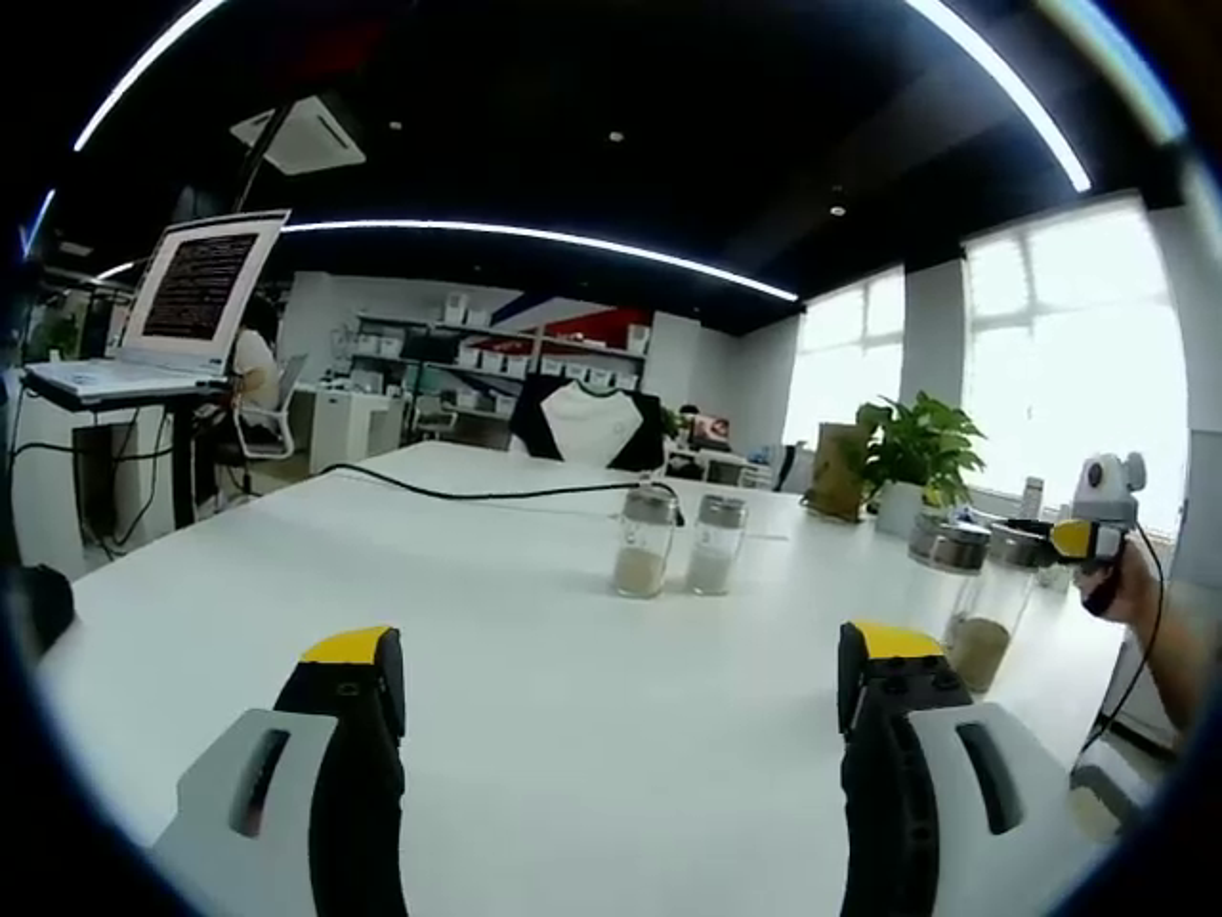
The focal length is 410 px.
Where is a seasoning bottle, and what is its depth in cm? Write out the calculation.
Location: (652, 507)
Edge pixels: (621, 537), (669, 547)
Apparent size = √((669 - 621)² + (547 - 537)²) = 49 px
Real size ≈ 4.2 cm
Depth = focal length · real size / apparent size = 410 · 4.2 / 49 = 35.1 cm
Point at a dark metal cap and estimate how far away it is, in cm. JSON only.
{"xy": [948, 545], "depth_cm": 17.0}
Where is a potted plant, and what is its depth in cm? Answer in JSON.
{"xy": [919, 453], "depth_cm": 76.2}
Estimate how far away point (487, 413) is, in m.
4.752
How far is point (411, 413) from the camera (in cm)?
343.8
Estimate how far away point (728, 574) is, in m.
0.358
